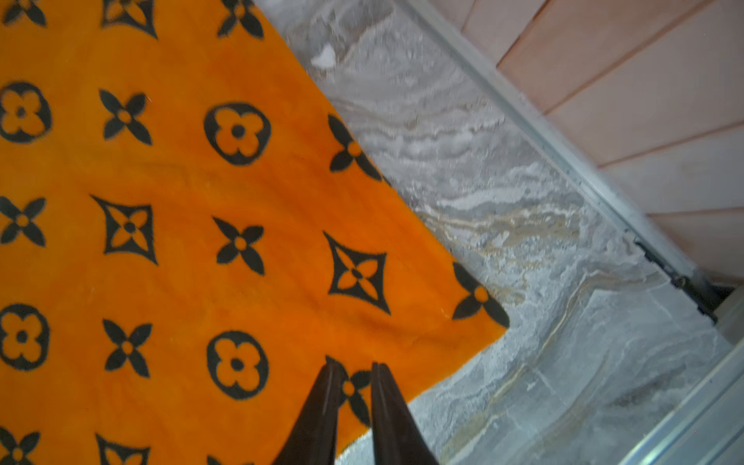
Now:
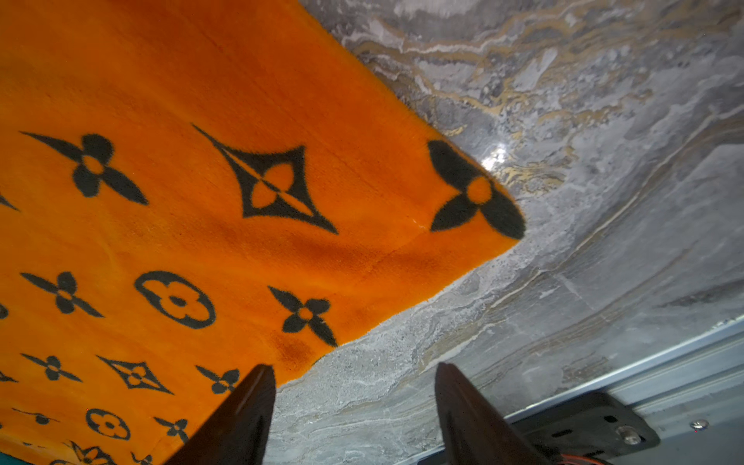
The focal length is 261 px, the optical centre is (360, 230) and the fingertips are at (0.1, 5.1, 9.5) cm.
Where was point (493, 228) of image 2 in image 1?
[491, 318]
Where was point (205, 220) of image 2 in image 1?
[300, 292]
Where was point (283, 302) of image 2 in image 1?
[334, 373]
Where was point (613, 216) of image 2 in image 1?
[557, 325]
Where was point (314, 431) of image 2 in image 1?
out of view
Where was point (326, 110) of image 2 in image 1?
[401, 237]
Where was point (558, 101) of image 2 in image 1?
[514, 254]
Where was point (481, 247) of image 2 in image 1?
[484, 332]
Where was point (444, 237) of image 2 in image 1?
[461, 324]
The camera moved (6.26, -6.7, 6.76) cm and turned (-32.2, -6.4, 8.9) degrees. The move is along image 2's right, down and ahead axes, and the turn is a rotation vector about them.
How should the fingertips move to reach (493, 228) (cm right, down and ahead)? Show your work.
Match in image 1: (491, 318)
Lens distortion: small, but non-square pixels can throw off triangulation
Estimated depth ~ 13.5 cm
Right of the camera = (x - centre x) * depth / focal length = (493 - 360) * 13.5 / 261 = 6.9 cm
Down from the camera = (y - centre y) * depth / focal length = (228 - 230) * 13.5 / 261 = -0.1 cm
Offset = (right, down, depth) - fingertips = (6.9, -0.1, 13.5) - (0.1, 5.1, 9.5) = (6.8, -5.2, 4.0) cm
If I closed now, would that point be between the fingertips? no
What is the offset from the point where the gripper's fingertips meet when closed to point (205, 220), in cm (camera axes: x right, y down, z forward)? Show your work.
Match in image 1: (300, 292)
Lens distortion: small
Without the rotation = (300, 292) rotated by (32.2, 6.4, -8.9) degrees = (328, 148)
Parallax in x = 328 - 205 = 123 px
Pixels from centre = 328 - 360 = -32 px
Depth = (focal length * move right - pixels from centre * move ahead) / parallax = (261 * 6.26 - (-32) * 6.76) / 123 = (1633.86 - (-216.32)) / 123 = 1850.18 / 123 = 15.0 cm
Right of the camera = (x - centre x) * depth / focal length = (205 - 360) * 15.0 / 261 = -8.9 cm
Down from the camera = (y - centre y) * depth / focal length = (220 - 230) * 15.0 / 261 = -0.6 cm
Offset = (right, down, depth) - fingertips = (-8.9, -0.6, 15.0) - (0.1, 5.1, 9.5) = (-9.0, -5.7, 5.5) cm
If I closed now, would that point be between the fingertips? no
